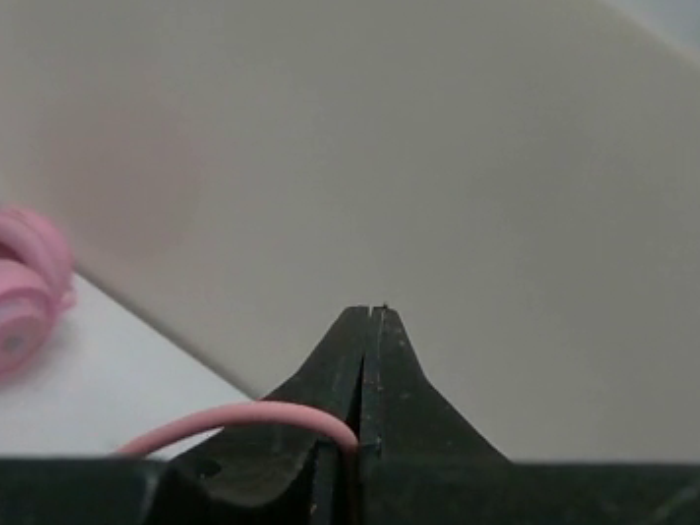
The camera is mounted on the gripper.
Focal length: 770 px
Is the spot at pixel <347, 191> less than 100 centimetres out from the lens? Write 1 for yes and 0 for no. 1
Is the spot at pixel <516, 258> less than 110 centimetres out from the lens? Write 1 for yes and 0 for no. 1
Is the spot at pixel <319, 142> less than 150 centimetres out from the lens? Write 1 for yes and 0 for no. 1
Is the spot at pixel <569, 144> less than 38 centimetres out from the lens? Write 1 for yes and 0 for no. 0
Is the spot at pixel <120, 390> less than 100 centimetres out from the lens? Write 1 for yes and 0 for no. 1
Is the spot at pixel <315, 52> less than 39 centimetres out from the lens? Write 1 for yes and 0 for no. 0
